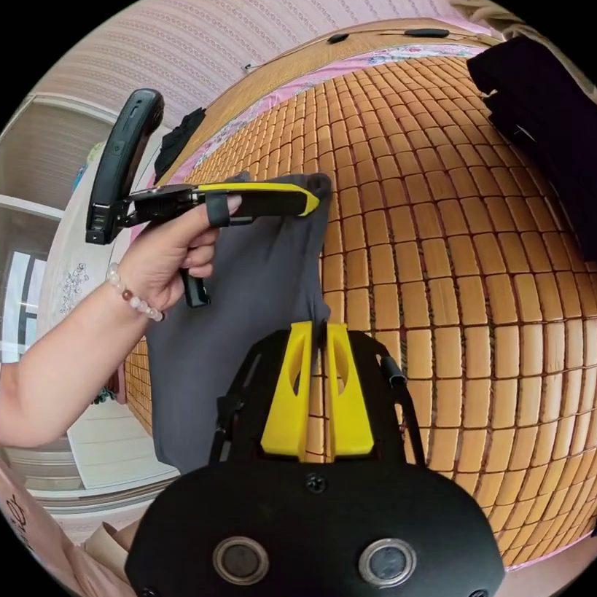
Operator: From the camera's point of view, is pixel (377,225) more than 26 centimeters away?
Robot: No
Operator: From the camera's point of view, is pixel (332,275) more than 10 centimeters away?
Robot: Yes
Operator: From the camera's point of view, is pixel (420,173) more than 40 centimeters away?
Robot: No
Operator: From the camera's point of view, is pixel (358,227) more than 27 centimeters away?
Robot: No
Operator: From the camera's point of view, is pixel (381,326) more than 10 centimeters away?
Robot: Yes
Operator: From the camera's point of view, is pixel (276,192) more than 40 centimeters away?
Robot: No
